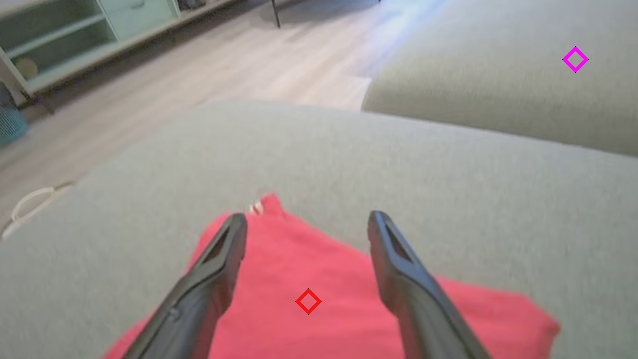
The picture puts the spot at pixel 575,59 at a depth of 446 millimetres.
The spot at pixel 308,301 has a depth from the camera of 168 millimetres.
